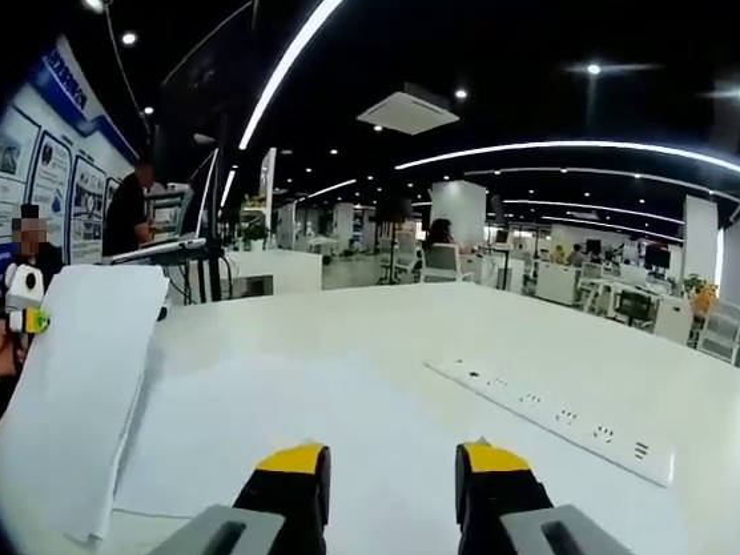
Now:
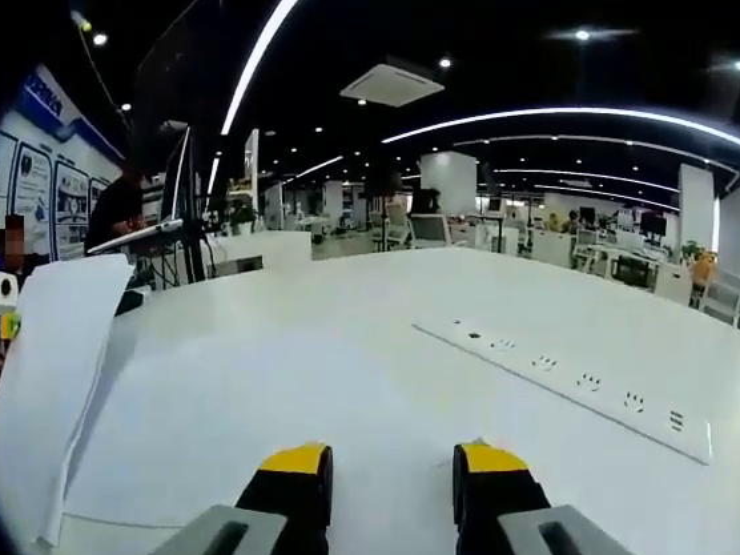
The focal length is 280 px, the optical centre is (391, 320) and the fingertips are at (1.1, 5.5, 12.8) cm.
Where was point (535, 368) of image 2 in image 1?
[522, 403]
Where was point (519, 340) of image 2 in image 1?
[512, 377]
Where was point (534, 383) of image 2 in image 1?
[520, 416]
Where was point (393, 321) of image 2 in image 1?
[404, 356]
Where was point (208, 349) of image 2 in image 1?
[231, 370]
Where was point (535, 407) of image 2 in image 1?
[518, 435]
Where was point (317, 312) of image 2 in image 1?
[337, 343]
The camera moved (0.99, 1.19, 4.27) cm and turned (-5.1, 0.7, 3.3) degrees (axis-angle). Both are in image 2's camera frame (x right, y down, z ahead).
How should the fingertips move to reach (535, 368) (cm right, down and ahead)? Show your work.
In image 1: (522, 403)
Lens distortion: too large to triangulate
Depth ≈ 19.9 cm
Right of the camera ≈ 11.4 cm
Down from the camera ≈ 3.8 cm
Offset = (right, down, depth) − fingertips = (11.4, 3.8, 19.9) − (1.1, 5.5, 12.8) = (10.3, -1.7, 7.1) cm
Would the fingertips close on that exact spot? no
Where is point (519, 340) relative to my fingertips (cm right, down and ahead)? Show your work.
In image 1: (512, 377)
Lens distortion: too large to triangulate
Depth ≈ 24.7 cm
Right of the camera ≈ 12.2 cm
Down from the camera ≈ 1.9 cm
Offset = (right, down, depth) − fingertips = (12.2, 1.9, 24.7) − (1.1, 5.5, 12.8) = (11.1, -3.6, 11.9) cm
Would the fingertips close on that exact spot? no
